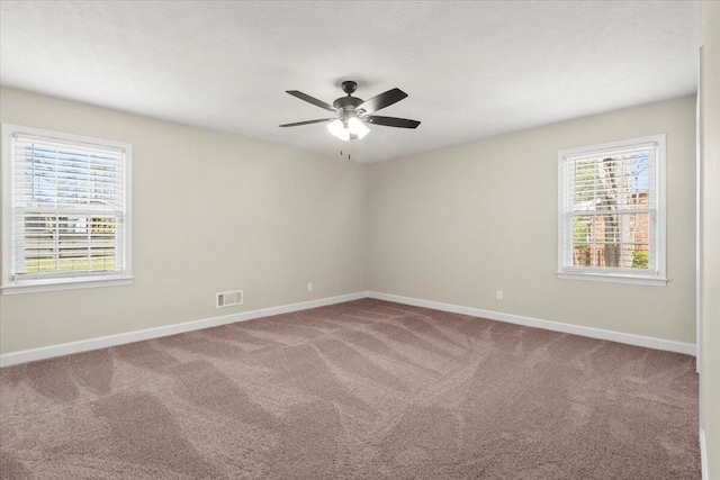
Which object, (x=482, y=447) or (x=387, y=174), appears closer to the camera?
(x=482, y=447)

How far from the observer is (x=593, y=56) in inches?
111

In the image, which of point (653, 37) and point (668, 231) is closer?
point (653, 37)

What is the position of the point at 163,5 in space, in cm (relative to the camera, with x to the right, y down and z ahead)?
(-120, -144, 221)

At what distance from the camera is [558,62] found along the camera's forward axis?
2.92 metres

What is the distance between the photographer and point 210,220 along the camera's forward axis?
4.80 metres

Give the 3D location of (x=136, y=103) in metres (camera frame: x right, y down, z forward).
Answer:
(-2.36, -1.44, 3.82)

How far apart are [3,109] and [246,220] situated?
105 inches

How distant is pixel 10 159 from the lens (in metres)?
3.41

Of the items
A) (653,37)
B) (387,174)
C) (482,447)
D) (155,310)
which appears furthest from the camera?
(387,174)

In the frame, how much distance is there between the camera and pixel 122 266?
13.5ft

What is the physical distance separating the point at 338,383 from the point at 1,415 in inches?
91.4

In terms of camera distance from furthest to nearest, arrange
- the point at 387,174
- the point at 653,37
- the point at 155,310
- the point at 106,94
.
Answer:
the point at 387,174 → the point at 155,310 → the point at 106,94 → the point at 653,37

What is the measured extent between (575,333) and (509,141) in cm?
262

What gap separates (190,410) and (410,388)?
163 cm

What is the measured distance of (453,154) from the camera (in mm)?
5598

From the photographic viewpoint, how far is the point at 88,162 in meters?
3.87

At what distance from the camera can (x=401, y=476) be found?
185 cm

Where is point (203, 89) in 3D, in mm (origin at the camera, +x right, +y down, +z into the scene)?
(-1503, -1444, 3463)

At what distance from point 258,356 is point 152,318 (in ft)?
5.27

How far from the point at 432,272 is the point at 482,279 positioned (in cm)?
86

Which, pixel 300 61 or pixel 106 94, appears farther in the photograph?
pixel 106 94

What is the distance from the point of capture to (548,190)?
4609 millimetres
